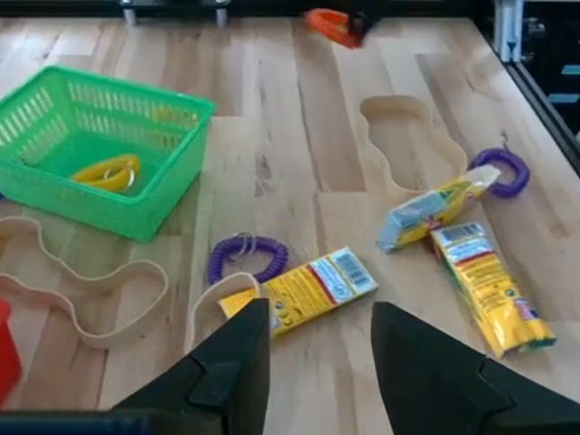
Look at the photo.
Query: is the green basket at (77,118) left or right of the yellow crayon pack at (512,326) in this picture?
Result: Left
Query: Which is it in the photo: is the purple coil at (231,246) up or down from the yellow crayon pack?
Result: Up
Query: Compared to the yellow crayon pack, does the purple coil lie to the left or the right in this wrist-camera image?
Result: Left
